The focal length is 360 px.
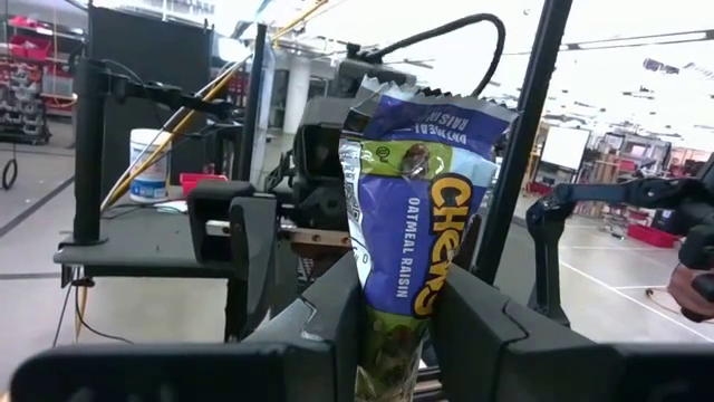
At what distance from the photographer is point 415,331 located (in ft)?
0.278

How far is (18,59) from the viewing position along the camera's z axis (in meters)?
4.244

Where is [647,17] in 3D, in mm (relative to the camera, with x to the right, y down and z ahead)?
(3120, -2030, 3882)

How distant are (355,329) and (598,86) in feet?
17.426

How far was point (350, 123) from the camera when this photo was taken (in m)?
0.074

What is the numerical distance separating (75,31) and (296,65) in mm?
3292

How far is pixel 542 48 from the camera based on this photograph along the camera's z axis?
553mm

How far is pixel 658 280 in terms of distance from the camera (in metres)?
3.911

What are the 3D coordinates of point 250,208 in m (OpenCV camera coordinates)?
(-0.066, 0.002, 0.218)

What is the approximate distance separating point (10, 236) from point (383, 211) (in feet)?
11.818

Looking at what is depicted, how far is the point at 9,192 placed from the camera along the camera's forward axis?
10.870 ft

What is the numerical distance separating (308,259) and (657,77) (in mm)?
5409

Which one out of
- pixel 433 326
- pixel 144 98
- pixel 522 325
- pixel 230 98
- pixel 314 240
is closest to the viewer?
pixel 522 325

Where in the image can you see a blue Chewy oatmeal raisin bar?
(406, 223)

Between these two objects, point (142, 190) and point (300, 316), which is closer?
point (300, 316)

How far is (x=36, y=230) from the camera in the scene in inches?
107.93

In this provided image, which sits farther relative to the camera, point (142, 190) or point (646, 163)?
point (646, 163)

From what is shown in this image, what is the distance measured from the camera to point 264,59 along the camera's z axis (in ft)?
2.378
